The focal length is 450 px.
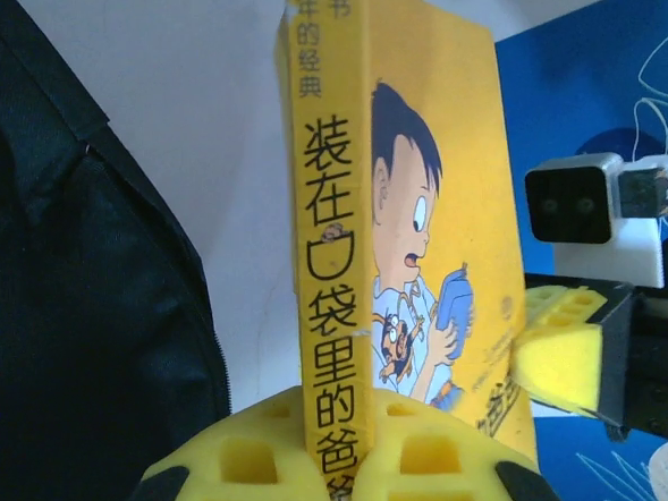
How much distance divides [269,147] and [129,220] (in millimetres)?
249

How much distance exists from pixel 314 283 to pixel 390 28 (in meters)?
0.090

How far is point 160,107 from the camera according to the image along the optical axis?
340 mm

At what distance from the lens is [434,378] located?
137 mm

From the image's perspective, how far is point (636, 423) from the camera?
0.647 feet

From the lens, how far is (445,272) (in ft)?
0.463

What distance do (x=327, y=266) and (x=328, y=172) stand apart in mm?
13

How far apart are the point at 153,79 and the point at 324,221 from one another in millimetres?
335

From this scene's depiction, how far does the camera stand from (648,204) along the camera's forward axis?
205 millimetres

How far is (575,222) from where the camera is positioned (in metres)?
0.224

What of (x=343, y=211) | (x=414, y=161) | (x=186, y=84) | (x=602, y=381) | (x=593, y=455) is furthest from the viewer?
(x=593, y=455)

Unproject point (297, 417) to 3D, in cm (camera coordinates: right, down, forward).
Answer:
(-0.6, 2.9, 7.8)

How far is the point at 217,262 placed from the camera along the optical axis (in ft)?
1.182

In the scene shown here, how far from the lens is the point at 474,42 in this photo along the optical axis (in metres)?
0.156

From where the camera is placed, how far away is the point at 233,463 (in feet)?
0.221

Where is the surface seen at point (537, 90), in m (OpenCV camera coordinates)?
(0.260, -0.205, 0.565)

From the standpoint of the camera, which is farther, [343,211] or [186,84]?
[186,84]

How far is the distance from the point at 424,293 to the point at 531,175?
0.135 metres

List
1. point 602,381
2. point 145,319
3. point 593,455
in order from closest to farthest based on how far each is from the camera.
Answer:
point 602,381 → point 145,319 → point 593,455

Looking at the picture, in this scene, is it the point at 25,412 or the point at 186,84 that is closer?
the point at 25,412

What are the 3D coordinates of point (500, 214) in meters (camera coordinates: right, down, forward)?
(0.062, -0.013, 0.166)

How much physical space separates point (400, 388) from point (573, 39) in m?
0.575

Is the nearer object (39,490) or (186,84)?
(39,490)
